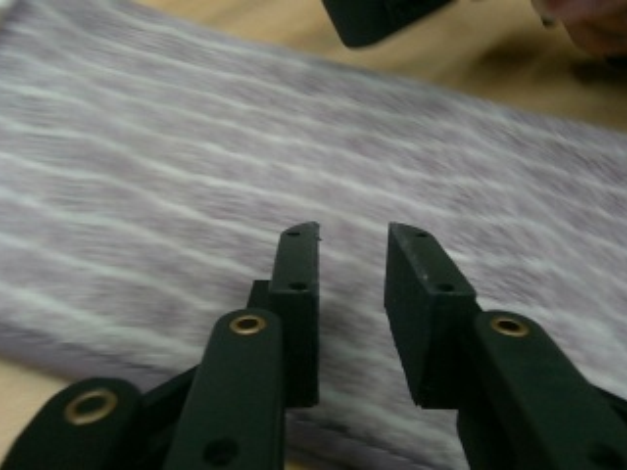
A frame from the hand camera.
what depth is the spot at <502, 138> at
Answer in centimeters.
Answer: about 17.9 cm
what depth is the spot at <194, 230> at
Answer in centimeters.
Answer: about 14.4 cm
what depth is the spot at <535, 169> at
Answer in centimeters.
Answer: about 17.0 cm
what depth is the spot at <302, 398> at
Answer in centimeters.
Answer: about 7.6 cm
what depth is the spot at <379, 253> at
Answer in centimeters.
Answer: about 14.3 cm
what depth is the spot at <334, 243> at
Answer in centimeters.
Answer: about 14.5 cm
